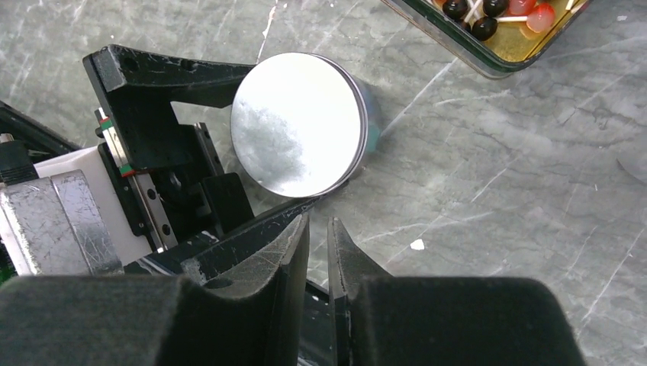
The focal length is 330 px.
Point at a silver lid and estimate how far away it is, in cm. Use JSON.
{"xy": [297, 121], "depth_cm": 18.6}
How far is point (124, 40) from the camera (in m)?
0.30
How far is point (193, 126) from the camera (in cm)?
24.0
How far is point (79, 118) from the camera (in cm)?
33.0
